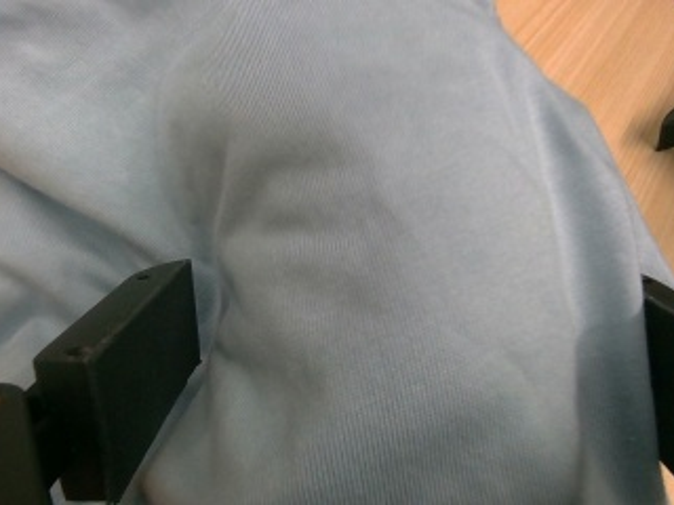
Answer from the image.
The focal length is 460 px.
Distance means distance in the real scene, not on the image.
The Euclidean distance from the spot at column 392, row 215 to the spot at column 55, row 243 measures 7 cm.
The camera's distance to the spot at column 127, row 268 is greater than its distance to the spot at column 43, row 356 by 3 cm.
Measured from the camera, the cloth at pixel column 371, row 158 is 6 cm away.
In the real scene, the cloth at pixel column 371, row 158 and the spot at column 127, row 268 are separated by 6 cm, point to point.
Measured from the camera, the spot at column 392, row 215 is 6 cm away.
